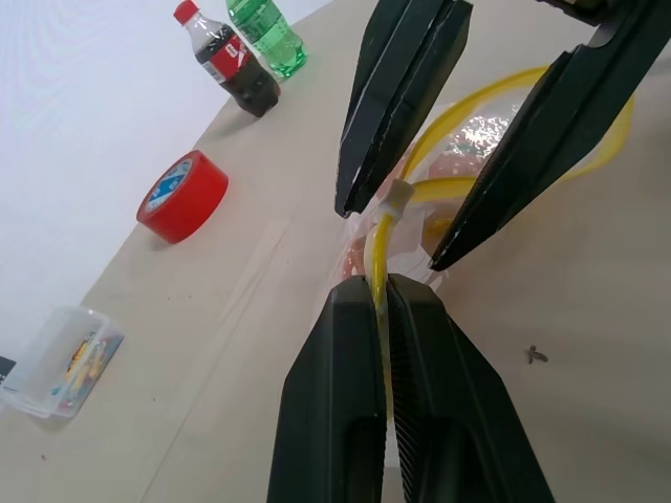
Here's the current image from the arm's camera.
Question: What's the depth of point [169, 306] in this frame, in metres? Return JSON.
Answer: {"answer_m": 0.390}

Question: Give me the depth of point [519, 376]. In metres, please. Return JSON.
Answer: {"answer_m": 0.155}

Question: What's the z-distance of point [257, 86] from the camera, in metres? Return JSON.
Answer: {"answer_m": 0.532}

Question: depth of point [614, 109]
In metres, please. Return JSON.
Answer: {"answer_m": 0.091}

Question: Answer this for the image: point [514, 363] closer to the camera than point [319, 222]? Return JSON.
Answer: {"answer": true}

